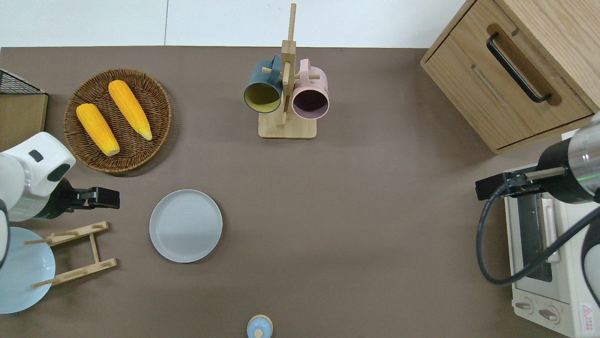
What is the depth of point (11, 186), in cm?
40.8
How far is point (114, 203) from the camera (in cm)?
57.7
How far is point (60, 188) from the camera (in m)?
0.498
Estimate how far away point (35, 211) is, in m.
0.456
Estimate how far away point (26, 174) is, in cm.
43.2
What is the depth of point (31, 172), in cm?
43.9
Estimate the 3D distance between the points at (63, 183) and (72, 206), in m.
0.055
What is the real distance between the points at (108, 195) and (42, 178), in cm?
12.7
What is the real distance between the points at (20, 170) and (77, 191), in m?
0.118
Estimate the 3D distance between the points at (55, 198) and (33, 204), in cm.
4.3
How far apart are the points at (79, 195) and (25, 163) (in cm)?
11.1
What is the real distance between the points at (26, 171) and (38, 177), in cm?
1.5
